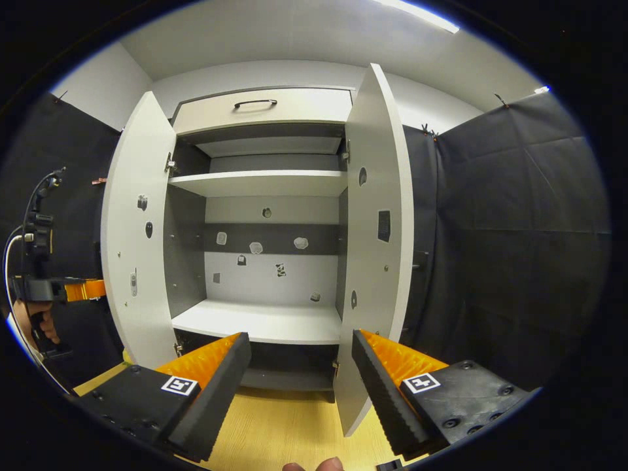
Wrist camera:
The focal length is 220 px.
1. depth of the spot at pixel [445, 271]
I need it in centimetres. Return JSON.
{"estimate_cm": 83.9}
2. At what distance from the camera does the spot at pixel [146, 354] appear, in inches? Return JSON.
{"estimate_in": 11.2}
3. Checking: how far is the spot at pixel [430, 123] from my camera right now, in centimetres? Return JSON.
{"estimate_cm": 96.1}
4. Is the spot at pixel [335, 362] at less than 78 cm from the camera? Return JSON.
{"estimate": true}
